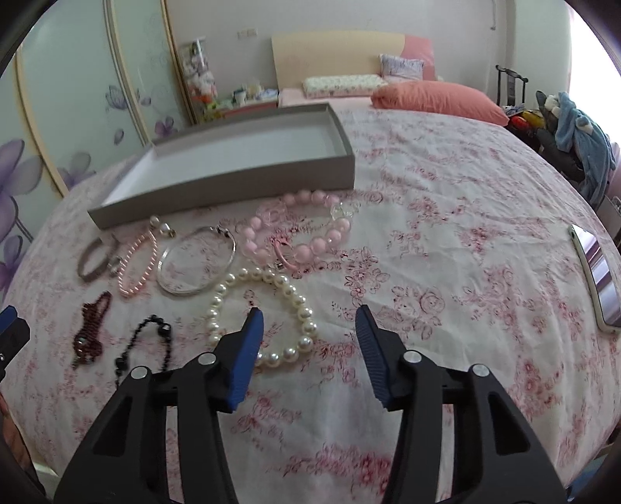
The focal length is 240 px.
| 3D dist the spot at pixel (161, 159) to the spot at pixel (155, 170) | 0.046 metres |
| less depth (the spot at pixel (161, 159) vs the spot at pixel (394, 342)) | The spot at pixel (394, 342) |
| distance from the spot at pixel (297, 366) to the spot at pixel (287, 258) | 0.075 metres |
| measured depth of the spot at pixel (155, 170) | 0.312 metres |
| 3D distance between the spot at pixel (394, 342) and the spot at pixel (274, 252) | 0.110 metres |
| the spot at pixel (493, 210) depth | 0.183 metres |
